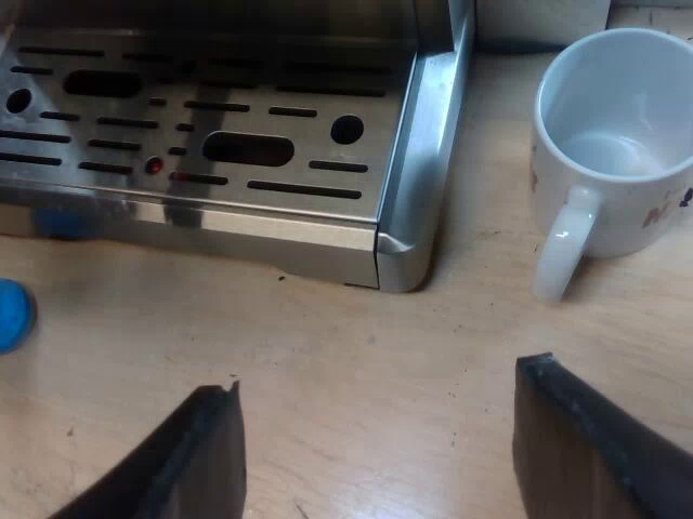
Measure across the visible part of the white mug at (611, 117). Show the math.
Actual size ≈ 12.0 cm
Edge pixels: (611, 30), (611, 257)
Size in pixels = 257 − 30 = 227 px
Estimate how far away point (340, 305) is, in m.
0.397
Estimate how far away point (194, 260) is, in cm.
42.7
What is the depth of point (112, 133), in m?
0.403
